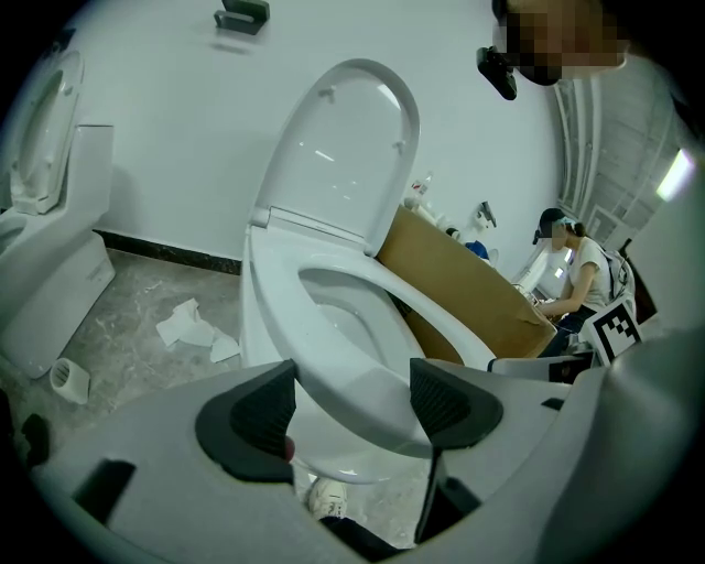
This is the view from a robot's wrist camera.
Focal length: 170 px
The z-distance from the camera to the lid located at x=342, y=144 is 36 centimeters.
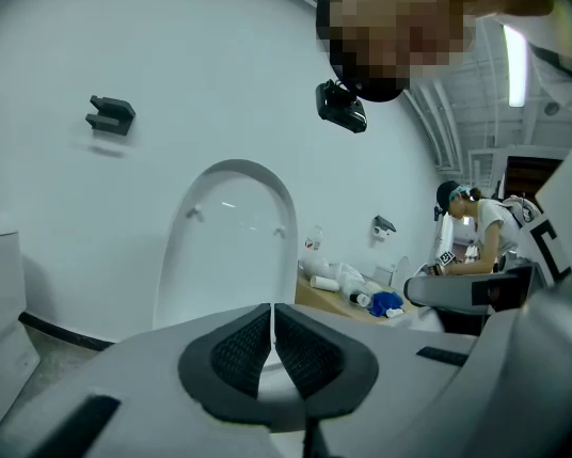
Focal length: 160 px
The z-distance from the camera to the lid located at x=228, y=242 is 41 centimeters.
